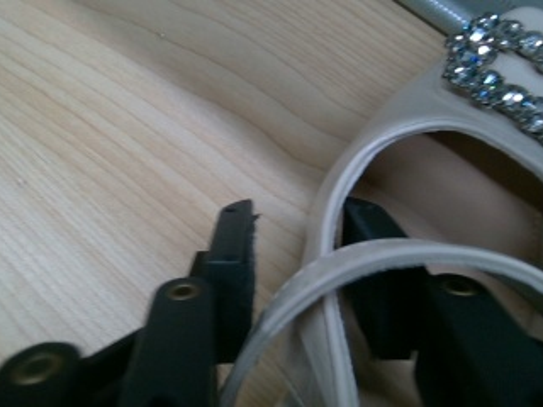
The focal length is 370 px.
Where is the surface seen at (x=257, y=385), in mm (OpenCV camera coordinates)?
(-4, 55, 110)

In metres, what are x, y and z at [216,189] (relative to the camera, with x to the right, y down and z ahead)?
(-0.020, -0.005, 0.131)

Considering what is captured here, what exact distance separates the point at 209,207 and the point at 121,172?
34 millimetres

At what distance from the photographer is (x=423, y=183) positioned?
134mm

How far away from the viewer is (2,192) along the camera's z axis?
0.418 feet

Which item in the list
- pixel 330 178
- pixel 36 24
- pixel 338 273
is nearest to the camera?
pixel 338 273

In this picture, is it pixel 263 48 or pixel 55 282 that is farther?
pixel 263 48

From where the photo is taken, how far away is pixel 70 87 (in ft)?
0.45

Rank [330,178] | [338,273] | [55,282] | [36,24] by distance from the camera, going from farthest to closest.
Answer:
[36,24] → [55,282] → [330,178] → [338,273]

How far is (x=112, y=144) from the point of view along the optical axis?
0.13 m

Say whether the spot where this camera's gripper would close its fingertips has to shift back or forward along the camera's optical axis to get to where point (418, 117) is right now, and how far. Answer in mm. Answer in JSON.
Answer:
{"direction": "back", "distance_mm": 18}

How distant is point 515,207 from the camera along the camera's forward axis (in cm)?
13.3

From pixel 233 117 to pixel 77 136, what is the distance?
0.187 ft

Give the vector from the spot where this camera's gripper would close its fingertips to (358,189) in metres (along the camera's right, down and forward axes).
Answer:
(0.023, -0.012, 0.018)

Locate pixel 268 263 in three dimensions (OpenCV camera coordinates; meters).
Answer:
(-0.001, 0.020, 0.126)

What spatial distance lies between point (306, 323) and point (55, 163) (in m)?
0.11

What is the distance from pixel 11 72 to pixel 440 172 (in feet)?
0.54

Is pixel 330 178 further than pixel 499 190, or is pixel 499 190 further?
pixel 499 190

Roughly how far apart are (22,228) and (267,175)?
0.09m

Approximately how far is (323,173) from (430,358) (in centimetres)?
7.9

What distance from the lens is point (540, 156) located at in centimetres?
9.1

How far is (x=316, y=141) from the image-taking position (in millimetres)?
136

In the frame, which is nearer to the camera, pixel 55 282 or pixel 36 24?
pixel 55 282

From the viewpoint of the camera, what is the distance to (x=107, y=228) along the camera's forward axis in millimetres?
126

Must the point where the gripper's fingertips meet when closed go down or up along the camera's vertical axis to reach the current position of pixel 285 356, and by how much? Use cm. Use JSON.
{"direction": "down", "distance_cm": 3.3}

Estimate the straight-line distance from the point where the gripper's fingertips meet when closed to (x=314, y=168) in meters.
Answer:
0.03

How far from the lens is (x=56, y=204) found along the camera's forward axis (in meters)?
0.13
